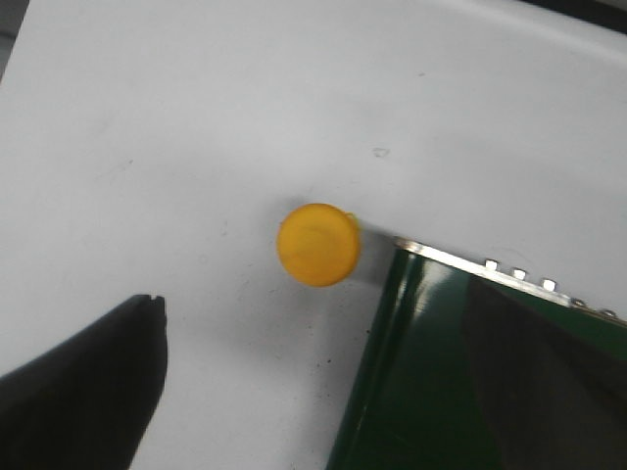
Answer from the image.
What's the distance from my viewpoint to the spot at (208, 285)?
29 cm.

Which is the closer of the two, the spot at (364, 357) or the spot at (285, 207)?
The spot at (364, 357).

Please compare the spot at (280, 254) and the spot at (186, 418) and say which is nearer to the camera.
The spot at (280, 254).

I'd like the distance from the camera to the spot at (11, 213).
29 cm.

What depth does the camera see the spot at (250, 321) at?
29 cm.

